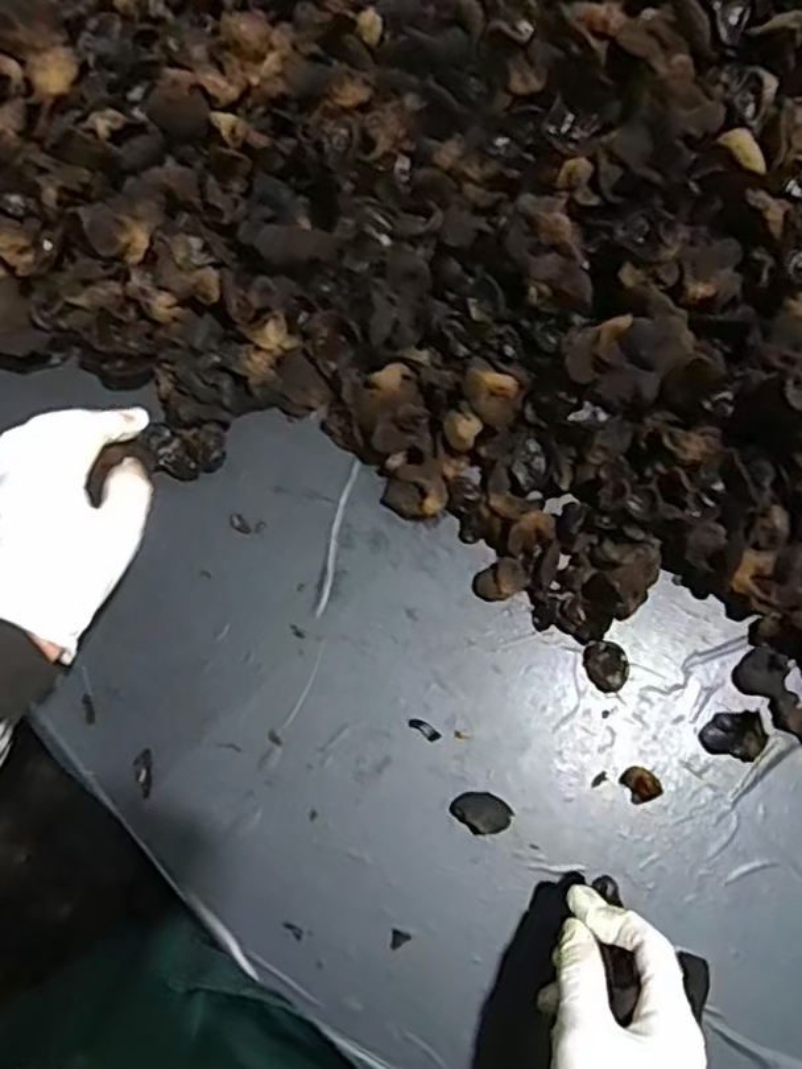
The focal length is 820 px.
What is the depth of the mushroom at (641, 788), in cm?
49.9
